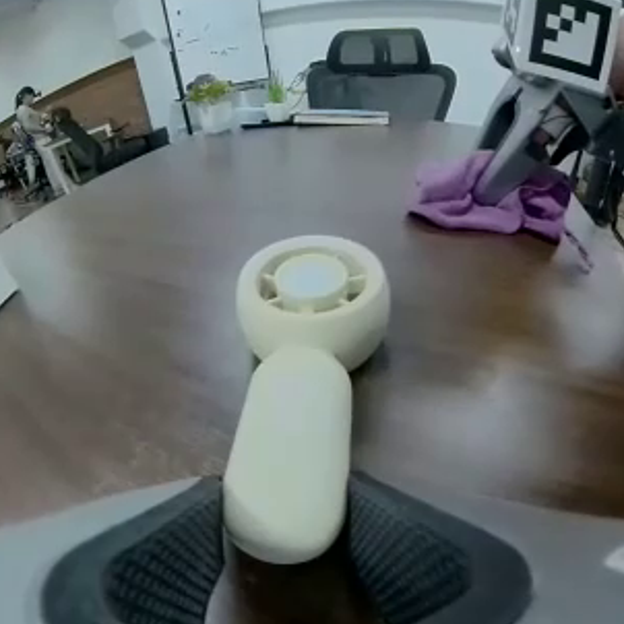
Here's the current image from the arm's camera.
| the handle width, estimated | 0.04m |
